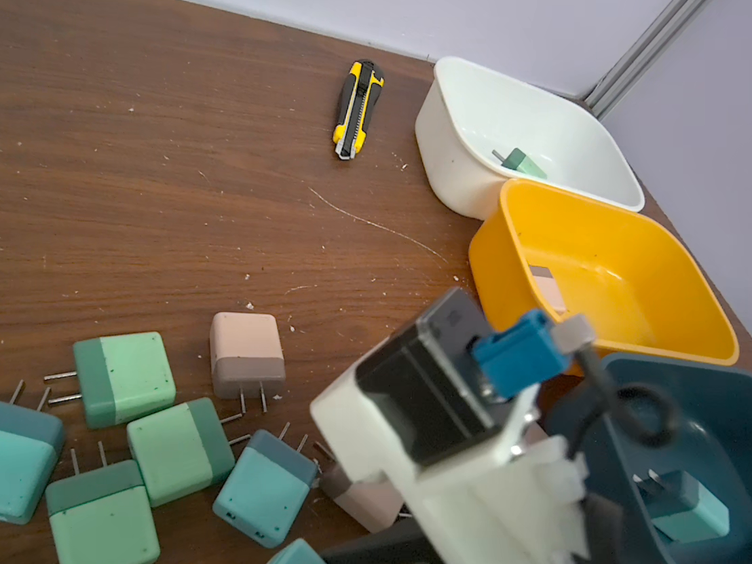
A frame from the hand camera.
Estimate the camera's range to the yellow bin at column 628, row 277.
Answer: 50.1 cm
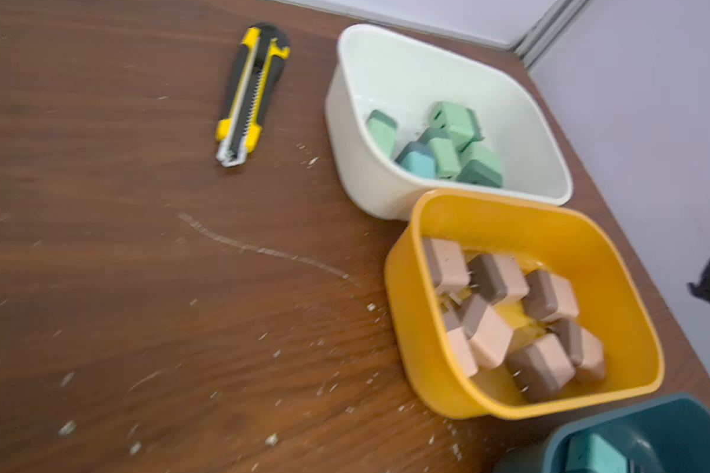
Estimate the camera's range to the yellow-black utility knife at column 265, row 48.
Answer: 35.9 cm
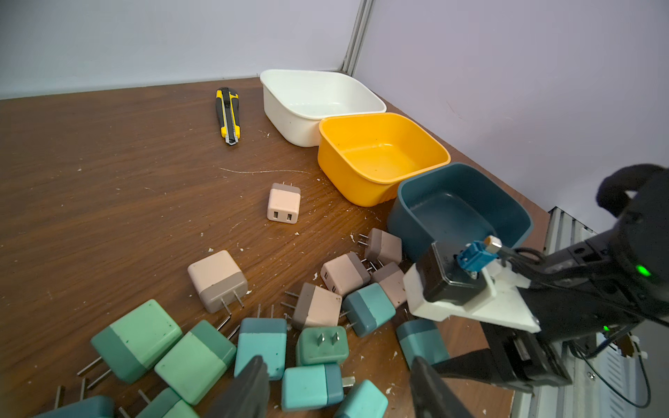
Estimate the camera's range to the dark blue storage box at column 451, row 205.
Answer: 45.8 cm
